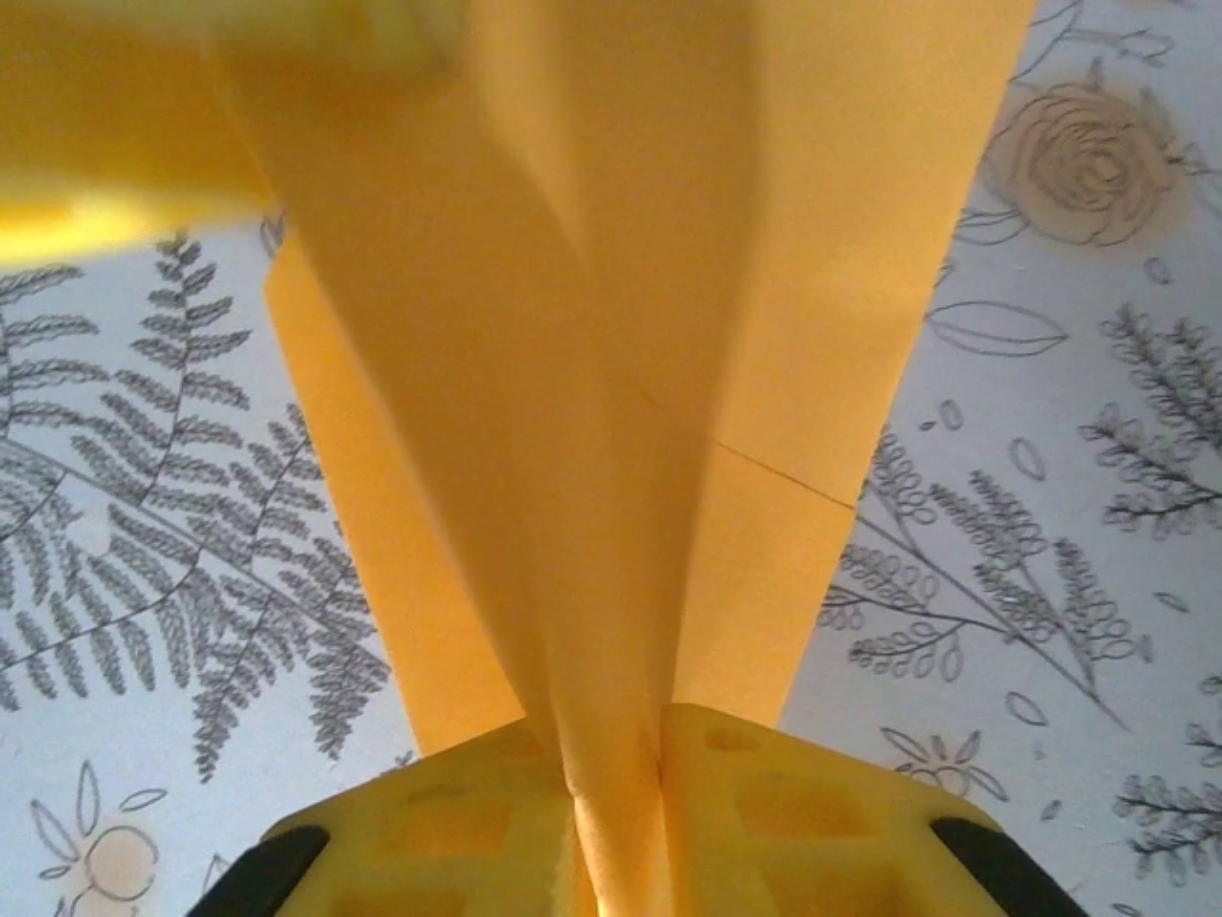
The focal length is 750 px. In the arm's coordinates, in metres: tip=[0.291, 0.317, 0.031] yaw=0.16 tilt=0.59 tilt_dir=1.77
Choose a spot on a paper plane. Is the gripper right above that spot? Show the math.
Paper plane: at (650, 344)
Where the gripper would land: (626, 728)
Gap right in the image ≈ 0.005 m
Gap up in the image ≈ 0.055 m
Image right, in the arm's axes = (cos(yaw), sin(yaw)) = (cos(0.16), sin(0.16)) = (0.987, 0.159)
Image up, in the arm's axes = (-sin(yaw), cos(yaw)) = (-0.159, 0.987)
Move = gap right · image right + gap up · image up = 0.005 · (0.987, 0.159) + 0.055 · (-0.159, 0.987) = (-0.004, 0.055) m
Goal = tip + move = (0.291, 0.317) + (-0.004, 0.055) = (0.287, 0.372) m
Length of the move = √((-0.004)² + 0.055²) = 0.055 m
Lined up (within 0.02 m)? 0.055 ≥ 0.02, so no
